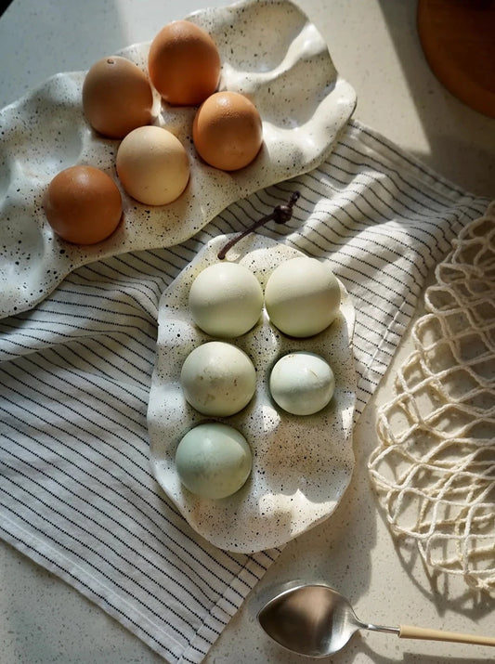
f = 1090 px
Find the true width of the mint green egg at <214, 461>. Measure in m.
0.043m.
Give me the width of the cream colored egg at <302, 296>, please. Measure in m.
0.043m.
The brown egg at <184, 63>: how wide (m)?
0.044m.
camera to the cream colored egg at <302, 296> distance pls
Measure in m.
0.625m.
